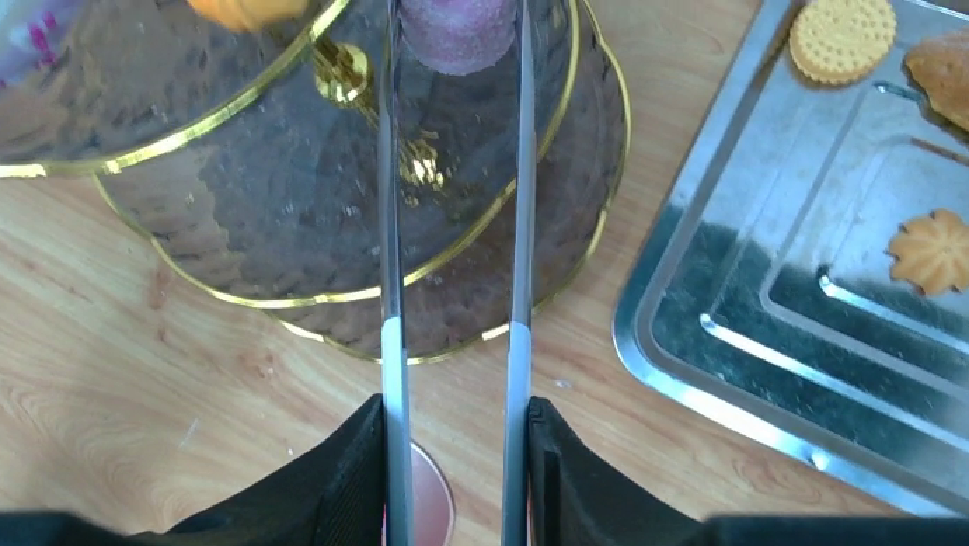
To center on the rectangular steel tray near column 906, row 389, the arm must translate right.
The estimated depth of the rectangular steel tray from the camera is thirty centimetres.
